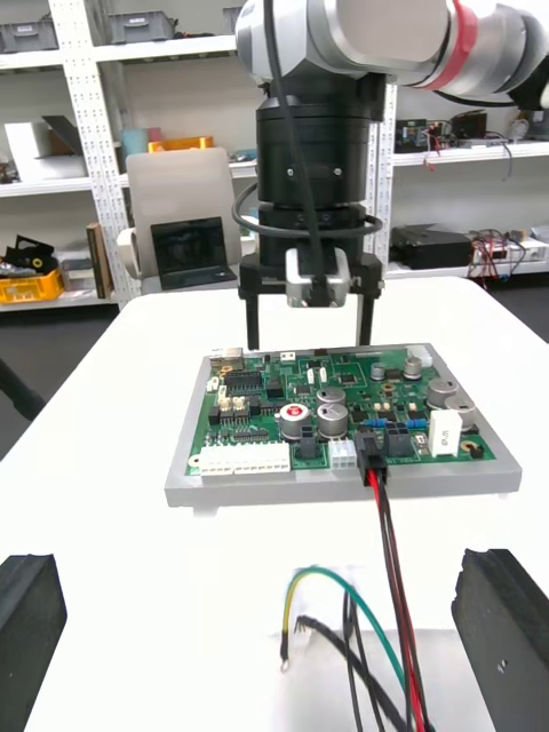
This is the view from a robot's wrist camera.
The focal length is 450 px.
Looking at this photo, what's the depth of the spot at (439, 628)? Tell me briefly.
That's 1 ft.
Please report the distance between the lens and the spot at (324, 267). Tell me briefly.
Estimated at 1 ft.
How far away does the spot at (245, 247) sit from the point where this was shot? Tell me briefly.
7 ft from the camera.
